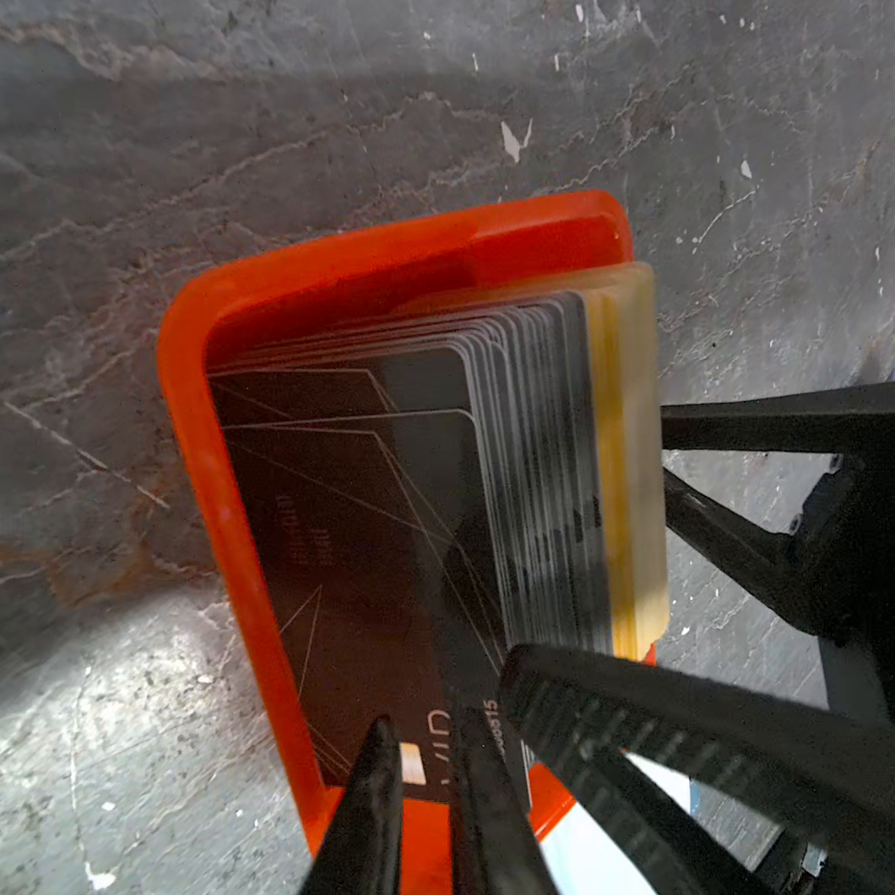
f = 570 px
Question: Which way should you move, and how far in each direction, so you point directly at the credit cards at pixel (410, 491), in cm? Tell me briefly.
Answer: Needs 0.2 cm left and 3.4 cm up to point at the credit cards at pixel (410, 491).

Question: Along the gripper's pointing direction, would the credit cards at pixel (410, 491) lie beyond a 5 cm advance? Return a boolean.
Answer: false

